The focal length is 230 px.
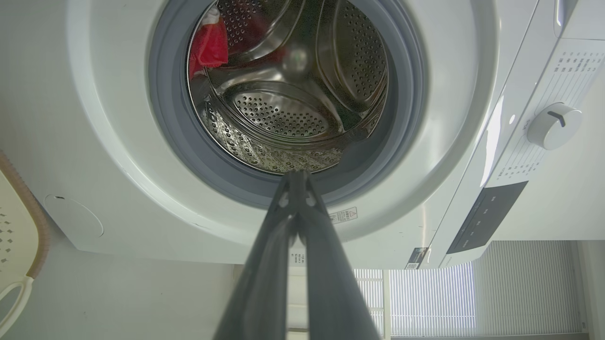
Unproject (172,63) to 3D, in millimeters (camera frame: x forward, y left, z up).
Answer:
(280, 156, 123)

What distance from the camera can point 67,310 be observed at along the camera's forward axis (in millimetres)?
479

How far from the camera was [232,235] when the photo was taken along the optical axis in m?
0.42

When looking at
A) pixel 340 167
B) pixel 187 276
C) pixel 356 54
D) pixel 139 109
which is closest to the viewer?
pixel 139 109

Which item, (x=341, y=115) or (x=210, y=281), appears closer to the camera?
(x=341, y=115)

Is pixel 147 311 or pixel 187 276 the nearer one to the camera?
pixel 147 311

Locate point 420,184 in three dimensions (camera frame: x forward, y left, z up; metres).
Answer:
(0.347, -0.179, -0.031)

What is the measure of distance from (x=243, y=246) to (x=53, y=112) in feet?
1.11

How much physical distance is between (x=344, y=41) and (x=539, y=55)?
0.43 meters

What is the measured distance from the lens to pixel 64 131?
31.2cm

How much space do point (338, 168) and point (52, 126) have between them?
1.394 ft

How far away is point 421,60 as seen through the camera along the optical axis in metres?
0.26

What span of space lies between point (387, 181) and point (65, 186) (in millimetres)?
521

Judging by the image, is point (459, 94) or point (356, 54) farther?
point (356, 54)

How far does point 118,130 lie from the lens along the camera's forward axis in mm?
327

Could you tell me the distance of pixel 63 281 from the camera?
0.47 meters

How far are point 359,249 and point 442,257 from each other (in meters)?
0.16

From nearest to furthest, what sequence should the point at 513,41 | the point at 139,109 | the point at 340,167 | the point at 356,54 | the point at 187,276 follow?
the point at 513,41 < the point at 139,109 < the point at 340,167 < the point at 356,54 < the point at 187,276

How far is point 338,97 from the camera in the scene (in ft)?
2.23

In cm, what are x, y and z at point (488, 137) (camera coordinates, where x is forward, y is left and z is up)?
(29.0, -24.0, 3.4)

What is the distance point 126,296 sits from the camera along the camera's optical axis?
0.65 meters

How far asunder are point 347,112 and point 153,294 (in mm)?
870

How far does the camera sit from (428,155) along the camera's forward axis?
1.061 ft
